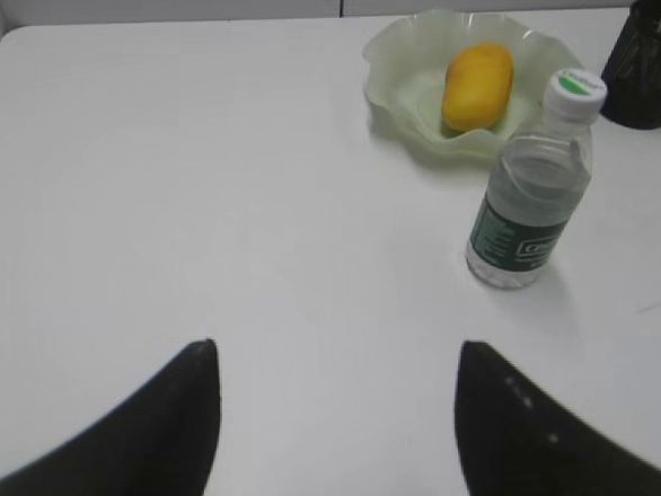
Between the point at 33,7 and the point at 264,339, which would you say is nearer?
the point at 264,339

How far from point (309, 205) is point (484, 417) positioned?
0.382 m

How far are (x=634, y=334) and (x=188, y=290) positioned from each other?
1.069 feet

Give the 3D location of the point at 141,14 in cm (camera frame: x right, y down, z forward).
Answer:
(-22.4, -27.7, 65.1)

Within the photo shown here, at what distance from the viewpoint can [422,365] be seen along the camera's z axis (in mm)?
384

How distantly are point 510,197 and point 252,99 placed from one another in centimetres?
31.0

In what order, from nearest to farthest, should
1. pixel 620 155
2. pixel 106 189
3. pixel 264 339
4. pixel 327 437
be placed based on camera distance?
pixel 327 437, pixel 264 339, pixel 106 189, pixel 620 155

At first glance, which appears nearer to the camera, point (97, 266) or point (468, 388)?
point (468, 388)

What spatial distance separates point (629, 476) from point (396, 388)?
307mm

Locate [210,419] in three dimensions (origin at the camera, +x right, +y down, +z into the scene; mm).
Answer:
(-24, 34, 112)

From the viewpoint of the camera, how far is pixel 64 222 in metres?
0.455

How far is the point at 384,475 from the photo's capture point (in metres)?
0.338

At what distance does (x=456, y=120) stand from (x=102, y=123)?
1.113 ft

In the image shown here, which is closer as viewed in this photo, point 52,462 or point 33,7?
point 52,462

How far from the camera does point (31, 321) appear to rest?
397mm

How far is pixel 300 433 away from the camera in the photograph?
0.352 meters

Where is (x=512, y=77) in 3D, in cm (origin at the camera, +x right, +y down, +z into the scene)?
(18.0, -16.9, 55.0)

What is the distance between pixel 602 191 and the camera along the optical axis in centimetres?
49.9

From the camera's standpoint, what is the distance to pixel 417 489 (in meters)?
0.334

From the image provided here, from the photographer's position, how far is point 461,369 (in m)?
0.113

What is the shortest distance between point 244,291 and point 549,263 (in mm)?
241

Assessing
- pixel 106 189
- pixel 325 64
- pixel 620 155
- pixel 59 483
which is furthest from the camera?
pixel 325 64

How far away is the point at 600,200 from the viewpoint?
1.614 feet
